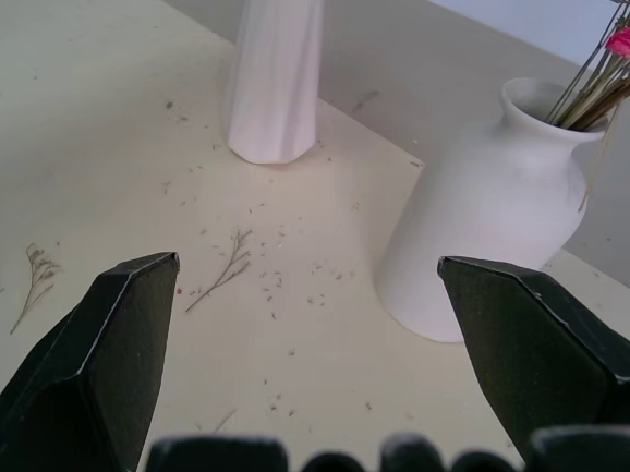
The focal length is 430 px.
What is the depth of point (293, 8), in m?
0.262
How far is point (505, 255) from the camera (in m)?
0.193
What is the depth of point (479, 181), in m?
0.189
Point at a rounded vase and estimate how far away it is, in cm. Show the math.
Location: (477, 226)
Opposite edges: (437, 159), (548, 261)
Apparent size = sqrt((548 - 437)^2 + (261 - 159)^2) = 151 px
Actual size ≈ 6.7 cm
Distance = focal length * actual size / apparent size = 430 * 6.7 / 151 = 19.1 cm
